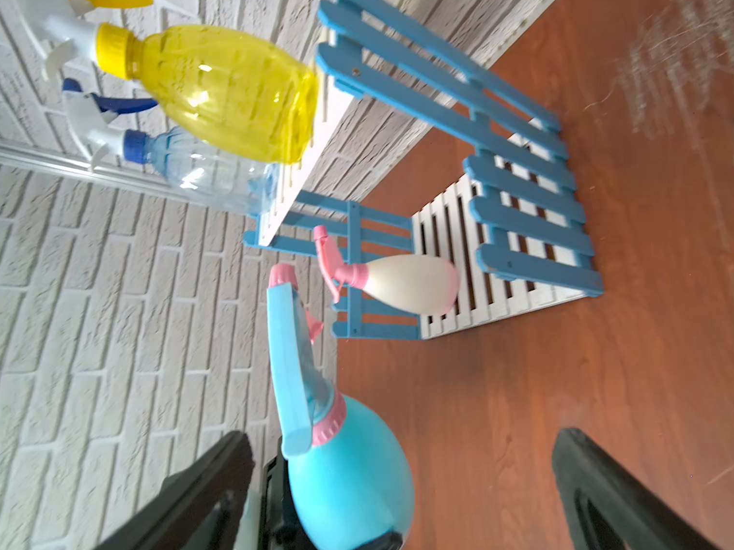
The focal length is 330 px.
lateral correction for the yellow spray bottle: Left.
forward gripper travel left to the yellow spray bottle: 21 centimeters.
